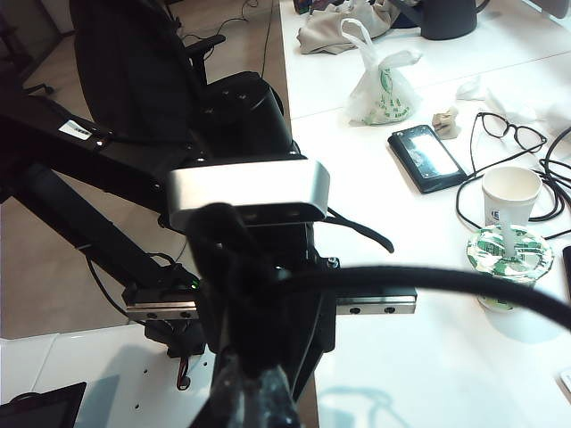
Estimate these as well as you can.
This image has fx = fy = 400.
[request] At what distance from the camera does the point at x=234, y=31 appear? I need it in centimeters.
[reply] About 373.2 centimeters
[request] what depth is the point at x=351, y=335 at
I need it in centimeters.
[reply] About 56.0 centimeters
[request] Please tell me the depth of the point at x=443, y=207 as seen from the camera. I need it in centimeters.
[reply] About 68.8 centimeters
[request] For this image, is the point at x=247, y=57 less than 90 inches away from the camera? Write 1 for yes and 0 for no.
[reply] 0
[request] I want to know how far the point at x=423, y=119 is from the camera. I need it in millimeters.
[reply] About 875 millimeters
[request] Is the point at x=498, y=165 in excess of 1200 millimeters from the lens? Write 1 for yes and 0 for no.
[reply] 0
